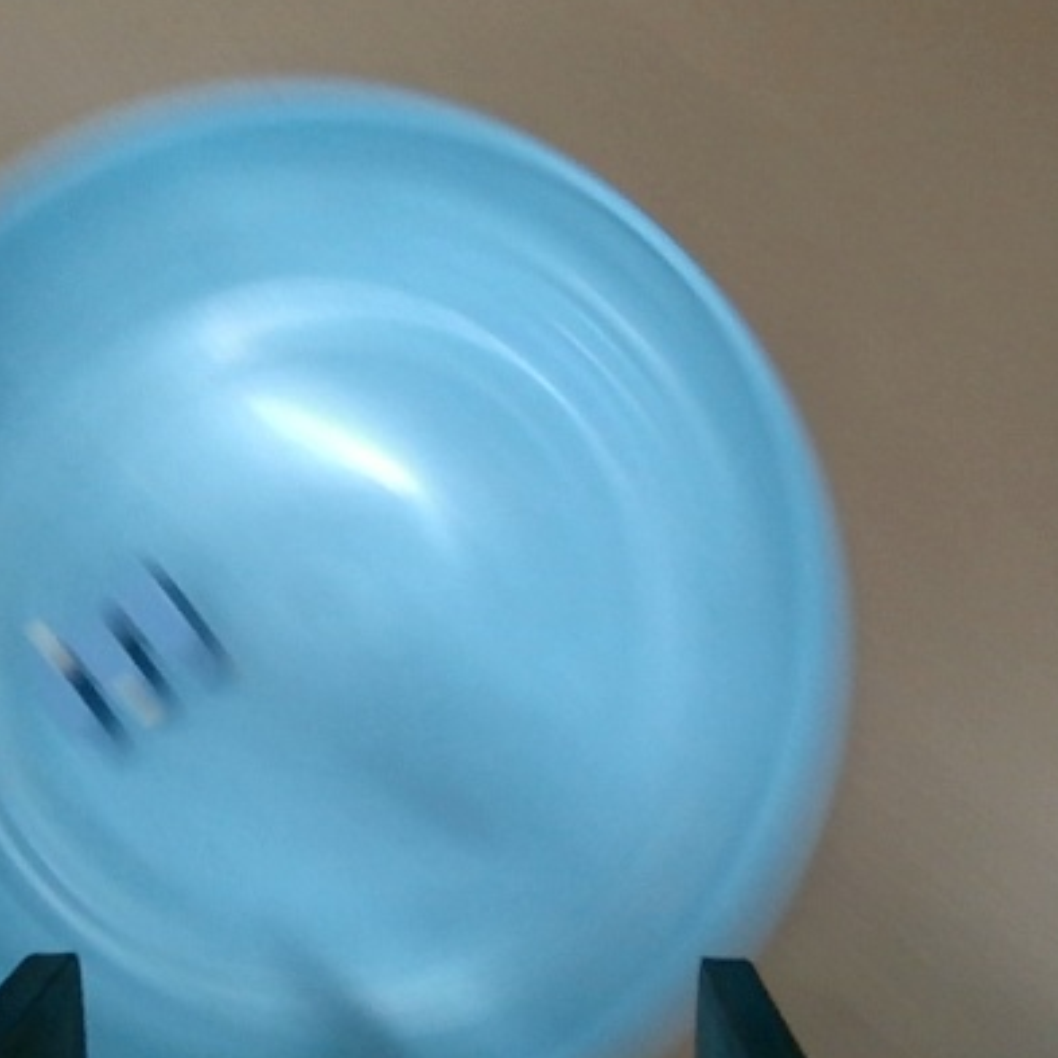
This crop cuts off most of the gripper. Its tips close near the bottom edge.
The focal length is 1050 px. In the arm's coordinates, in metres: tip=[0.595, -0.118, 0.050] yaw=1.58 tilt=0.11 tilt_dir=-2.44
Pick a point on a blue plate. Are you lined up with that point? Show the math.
Blue plate: at (319, 623)
Going straight down, the gripper lands at: (422, 929)
Offset right in the picture ≈ -0.020 m
Offset up in the picture ≈ 0.062 m
Picture right, in the arm's axes = (cos(yaw), sin(yaw)) = (cos(1.58), sin(1.58)) = (-0.009, 1.000)
Picture up, in the arm's axes = (-sin(yaw), cos(yaw)) = (-1.000, -0.009)
Move = offset right × picture right + offset up × picture up = -0.020 × (-0.009, 1.000) + 0.062 × (-1.000, -0.009) = (-0.062, -0.021) m
Goal = tip + move = (0.595, -0.118) + (-0.062, -0.021) = (0.533, -0.139) m
Distance to move = √((-0.062)² + (-0.021)²) = 0.065 m
Lined up (within 0.02 m)? 0.065 ≥ 0.02, so no
